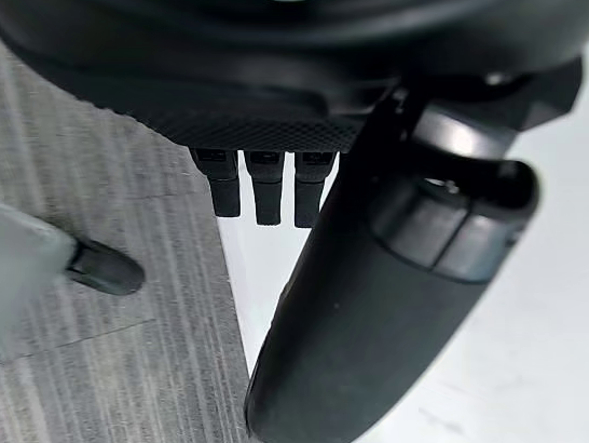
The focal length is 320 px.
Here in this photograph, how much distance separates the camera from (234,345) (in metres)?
0.645

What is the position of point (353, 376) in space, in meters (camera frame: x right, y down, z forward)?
(0.012, 0.030, 0.061)

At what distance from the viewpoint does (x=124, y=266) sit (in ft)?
1.821

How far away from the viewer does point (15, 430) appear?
0.467 meters

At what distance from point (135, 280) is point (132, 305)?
0.145 feet

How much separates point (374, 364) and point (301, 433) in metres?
0.029

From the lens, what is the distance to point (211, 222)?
0.653m

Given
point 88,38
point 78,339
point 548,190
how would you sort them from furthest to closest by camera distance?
point 78,339, point 548,190, point 88,38

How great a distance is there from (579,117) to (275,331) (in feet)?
0.688

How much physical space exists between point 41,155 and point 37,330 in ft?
0.915

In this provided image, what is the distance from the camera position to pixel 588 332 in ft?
0.602

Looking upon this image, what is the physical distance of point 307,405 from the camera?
0.219 feet

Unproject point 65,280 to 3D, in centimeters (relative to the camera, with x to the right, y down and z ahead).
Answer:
(-37.3, 9.6, 52.2)

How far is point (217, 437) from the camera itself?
0.606 m

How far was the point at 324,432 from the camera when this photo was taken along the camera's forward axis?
7.0 cm

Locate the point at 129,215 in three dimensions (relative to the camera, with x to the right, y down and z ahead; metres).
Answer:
(-0.293, -0.010, 0.581)

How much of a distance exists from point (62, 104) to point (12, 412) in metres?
0.493

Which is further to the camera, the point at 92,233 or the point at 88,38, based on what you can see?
the point at 92,233

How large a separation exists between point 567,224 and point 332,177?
0.151 m

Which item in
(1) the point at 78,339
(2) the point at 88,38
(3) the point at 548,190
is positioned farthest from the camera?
(1) the point at 78,339

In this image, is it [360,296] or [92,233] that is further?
[92,233]

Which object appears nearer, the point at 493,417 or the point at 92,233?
the point at 493,417

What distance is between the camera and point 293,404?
6.7cm
